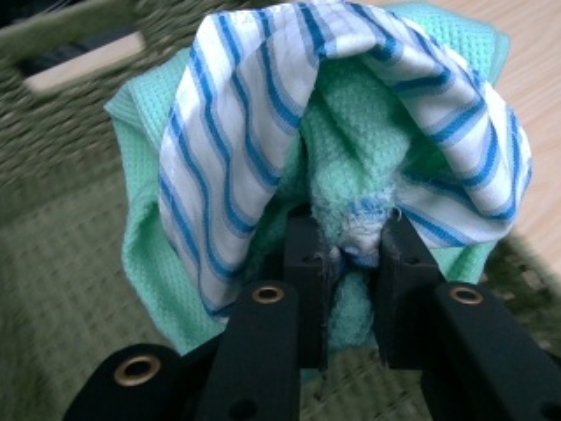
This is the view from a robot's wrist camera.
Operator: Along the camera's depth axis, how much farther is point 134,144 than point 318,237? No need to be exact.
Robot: Approx. 48 millimeters.
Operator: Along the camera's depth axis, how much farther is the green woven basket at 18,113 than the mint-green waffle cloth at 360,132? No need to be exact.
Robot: Approx. 197 millimeters.
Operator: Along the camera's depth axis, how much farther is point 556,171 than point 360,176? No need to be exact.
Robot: Approx. 209 millimeters.
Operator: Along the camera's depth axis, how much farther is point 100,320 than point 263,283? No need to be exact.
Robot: Approx. 197 millimeters.
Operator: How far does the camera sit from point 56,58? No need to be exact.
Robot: Approx. 391 millimeters.
